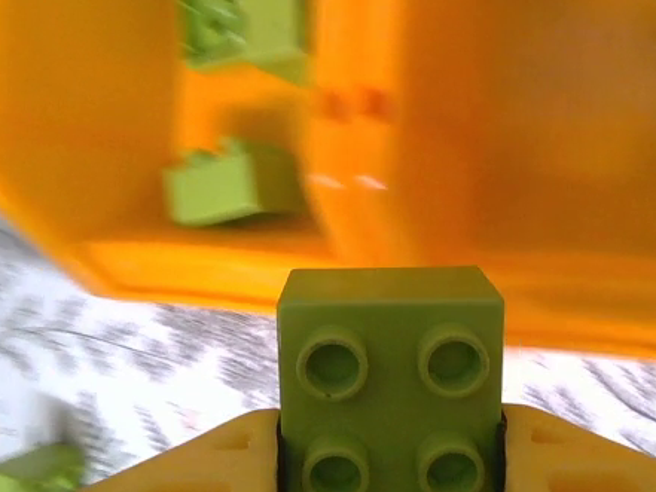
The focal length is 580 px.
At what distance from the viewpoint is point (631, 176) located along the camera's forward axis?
0.525 ft

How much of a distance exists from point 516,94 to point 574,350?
3.13 inches

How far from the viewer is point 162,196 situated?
0.749 feet

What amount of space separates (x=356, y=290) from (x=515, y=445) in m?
0.031

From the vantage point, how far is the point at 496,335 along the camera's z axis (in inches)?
3.21

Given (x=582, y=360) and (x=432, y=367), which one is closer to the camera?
(x=432, y=367)

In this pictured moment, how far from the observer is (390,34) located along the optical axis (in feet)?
0.366

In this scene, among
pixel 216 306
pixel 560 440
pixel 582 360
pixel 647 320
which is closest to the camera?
pixel 560 440

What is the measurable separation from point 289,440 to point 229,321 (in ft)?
0.475

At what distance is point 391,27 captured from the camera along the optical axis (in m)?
0.112

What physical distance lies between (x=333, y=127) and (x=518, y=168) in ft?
0.262

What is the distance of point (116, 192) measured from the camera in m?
0.209

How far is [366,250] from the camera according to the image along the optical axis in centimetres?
13.3

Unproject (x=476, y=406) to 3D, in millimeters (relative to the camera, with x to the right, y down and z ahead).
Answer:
(22, 23, 83)

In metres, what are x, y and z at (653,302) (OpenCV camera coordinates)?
(0.073, 0.013, 0.124)

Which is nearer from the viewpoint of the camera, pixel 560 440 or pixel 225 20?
pixel 560 440

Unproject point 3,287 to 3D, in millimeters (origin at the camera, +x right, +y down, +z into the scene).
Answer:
(-150, 19, 283)

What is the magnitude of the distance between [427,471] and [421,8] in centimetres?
9.1

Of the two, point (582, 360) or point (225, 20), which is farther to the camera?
point (225, 20)

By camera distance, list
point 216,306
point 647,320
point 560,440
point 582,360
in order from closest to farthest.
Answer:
point 560,440 → point 647,320 → point 582,360 → point 216,306

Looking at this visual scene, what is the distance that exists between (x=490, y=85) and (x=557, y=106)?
0.022 meters

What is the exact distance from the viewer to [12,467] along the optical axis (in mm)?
245

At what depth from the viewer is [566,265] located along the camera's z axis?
0.439 ft
